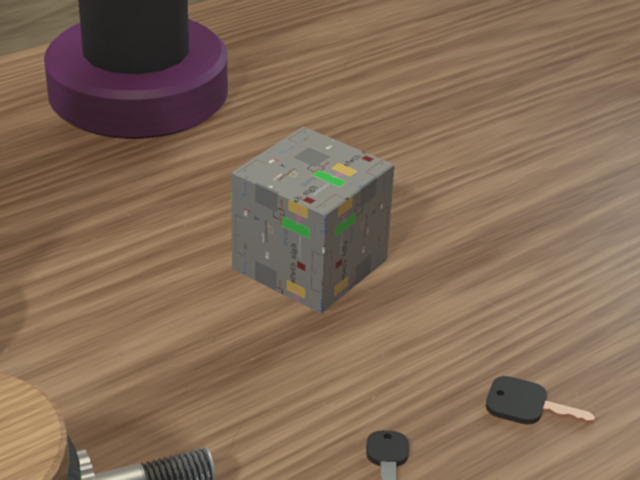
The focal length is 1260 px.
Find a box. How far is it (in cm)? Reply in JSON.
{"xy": [311, 217], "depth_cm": 63.8}
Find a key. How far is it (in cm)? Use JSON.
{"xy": [387, 451], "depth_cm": 58.3}
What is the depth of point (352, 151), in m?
0.680
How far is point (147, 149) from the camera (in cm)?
79.6
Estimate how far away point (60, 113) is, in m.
0.814
